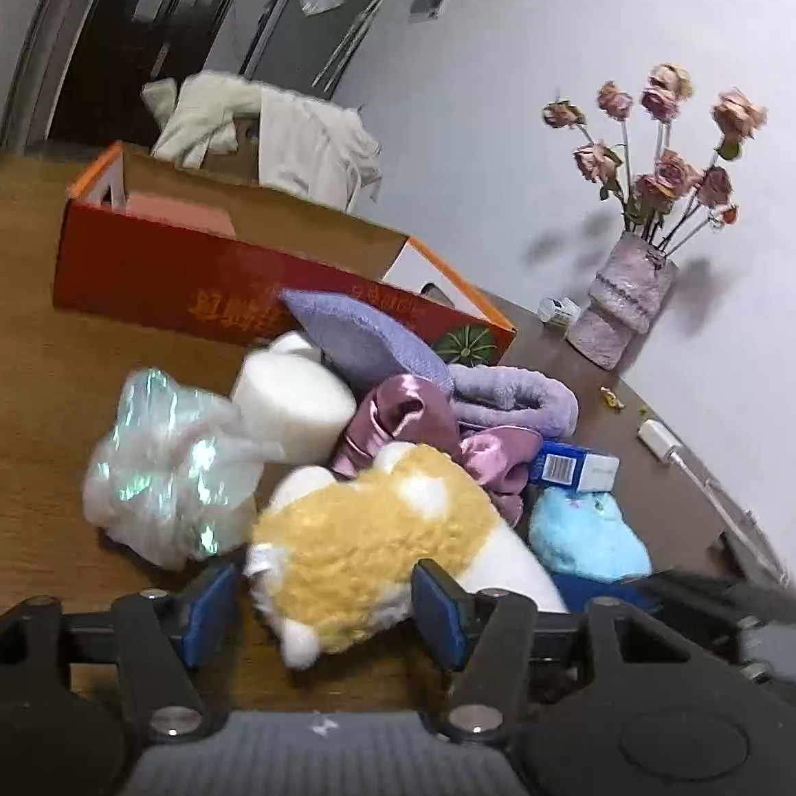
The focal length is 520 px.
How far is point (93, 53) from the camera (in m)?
3.086
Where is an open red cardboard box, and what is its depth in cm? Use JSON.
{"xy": [206, 282], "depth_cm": 28.6}
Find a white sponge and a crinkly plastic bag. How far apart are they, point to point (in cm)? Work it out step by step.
White sponge: pixel (292, 405), depth ~ 23.5 cm
Crinkly plastic bag: pixel (172, 467), depth ~ 14.8 cm
Gap in the image plane ~ 3.9 cm
Depth gap = 23.5 - 14.8 = 8.7 cm
Straight-line distance = sqrt(gap in the image plane**2 + depth gap**2) = sqrt(3.9**2 + 8.7**2) = 9.5 cm
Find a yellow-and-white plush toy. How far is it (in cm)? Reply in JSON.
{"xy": [371, 536], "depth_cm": 15.5}
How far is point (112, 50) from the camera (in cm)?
312.1
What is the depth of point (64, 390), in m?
0.223
